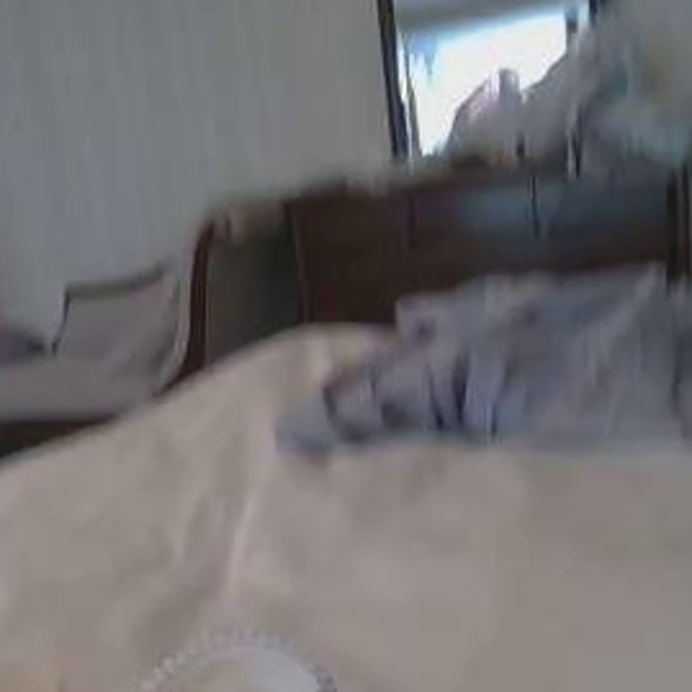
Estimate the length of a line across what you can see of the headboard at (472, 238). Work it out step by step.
Real size: about 112.2 cm
Opposite edges: (300, 264), (687, 208)
Size in pixels = sqrt((687 - 300)^2 + (264 - 208)^2) = 391 px
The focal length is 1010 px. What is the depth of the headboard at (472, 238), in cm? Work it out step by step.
Distance = focal length * real size / size in pixels = 1010 * 112.2 / 391 = 289.8 cm
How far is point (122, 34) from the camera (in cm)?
367.5
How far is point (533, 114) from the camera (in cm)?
285.5
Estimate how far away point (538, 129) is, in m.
2.842
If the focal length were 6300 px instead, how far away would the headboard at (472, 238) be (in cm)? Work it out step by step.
Distance = focal length * real size / size in pixels = 6300 * 112.2 / 391 = 1807.8 cm
